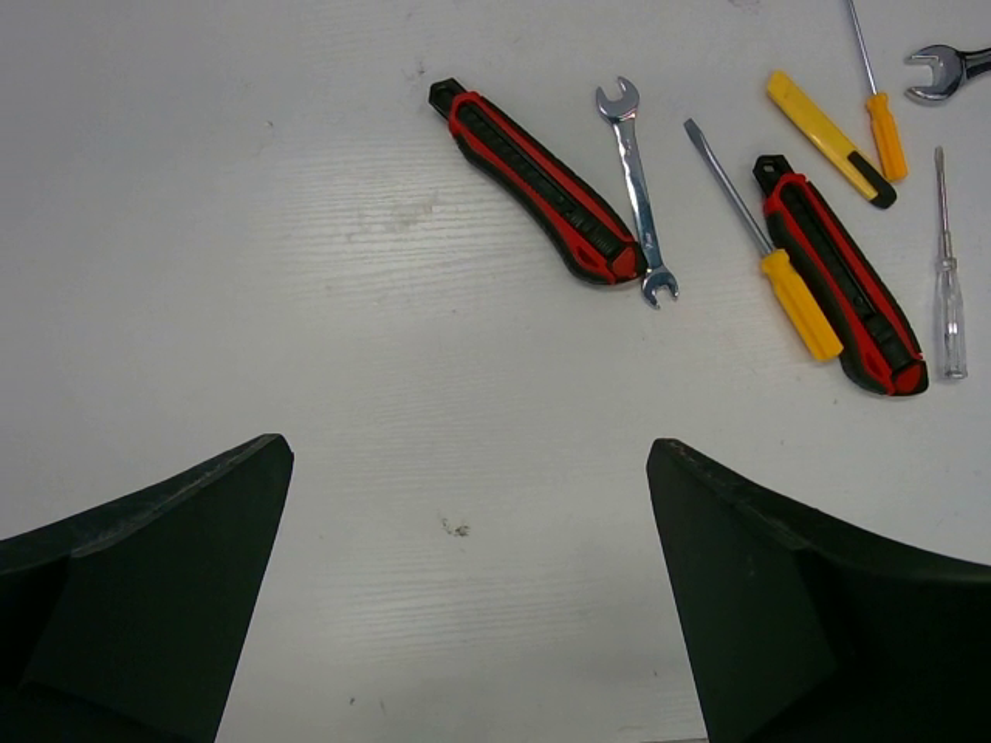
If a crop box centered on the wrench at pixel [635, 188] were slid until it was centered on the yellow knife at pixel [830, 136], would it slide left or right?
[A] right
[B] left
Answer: A
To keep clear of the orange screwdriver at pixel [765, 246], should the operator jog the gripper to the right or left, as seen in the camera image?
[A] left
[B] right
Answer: A
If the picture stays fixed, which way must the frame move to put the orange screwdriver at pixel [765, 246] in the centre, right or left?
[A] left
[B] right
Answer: B
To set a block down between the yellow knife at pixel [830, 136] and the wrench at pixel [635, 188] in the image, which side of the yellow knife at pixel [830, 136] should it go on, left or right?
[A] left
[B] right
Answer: A
